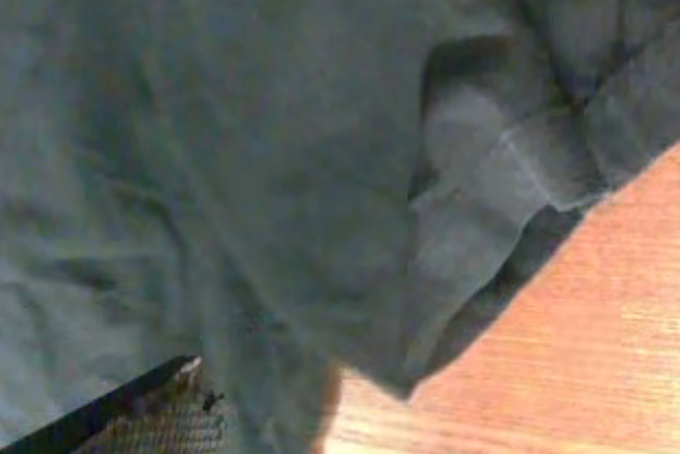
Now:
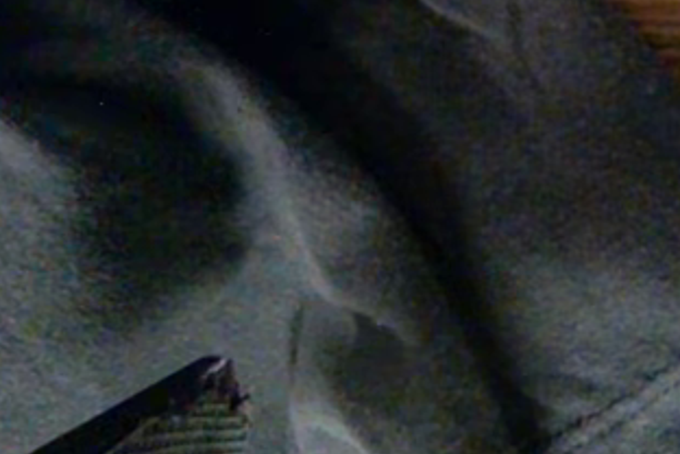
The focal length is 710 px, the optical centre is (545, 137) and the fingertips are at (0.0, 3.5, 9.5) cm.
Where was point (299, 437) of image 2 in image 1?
[430, 136]
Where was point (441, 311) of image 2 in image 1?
[523, 21]
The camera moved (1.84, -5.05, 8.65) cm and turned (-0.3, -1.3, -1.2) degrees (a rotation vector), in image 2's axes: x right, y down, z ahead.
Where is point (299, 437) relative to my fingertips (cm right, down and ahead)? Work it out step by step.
In image 1: (430, 136)
Lens distortion: small
With the camera's turn undone = (430, 136) rotated by (0.3, 1.3, 1.2) degrees = (447, 130)
Shift in y = 130 - 437 = -307 px
Pixels from centre = 130 - 137 = -7 px
Depth = (focal length · move down - pixels from centre · move ahead) / shift = (710 · (-5.05) - (-7) · 8.65) / (-307) = (-3585.5 - (-60.55)) / (-307) = -3524.95 / (-307) = 11.5 cm
Right of the camera = (x - centre x) · depth / focal length = (299 - 545) · 11.5 / 710 = -4.0 cm
Down from the camera = (y - centre y) · depth / focal length = (437 - 137) · 11.5 / 710 = 4.9 cm
Offset = (right, down, depth) - fingertips = (-4.0, 4.9, 11.5) - (0.0, 3.5, 9.5) = (-4.0, 1.4, 2.0) cm
Between the fingers? no
